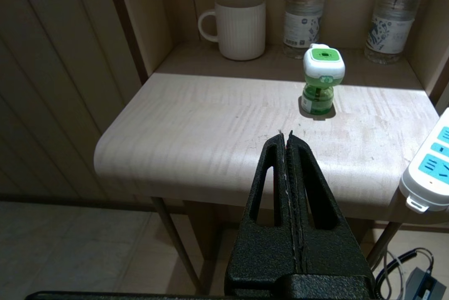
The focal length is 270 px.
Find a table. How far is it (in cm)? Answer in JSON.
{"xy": [169, 137], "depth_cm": 36.1}
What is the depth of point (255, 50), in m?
0.511
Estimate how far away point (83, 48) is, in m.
0.645
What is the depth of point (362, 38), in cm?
54.6
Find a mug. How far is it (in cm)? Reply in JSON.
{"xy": [238, 26], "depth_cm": 47.1}
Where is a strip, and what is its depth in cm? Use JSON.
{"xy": [444, 158], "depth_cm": 28.9}
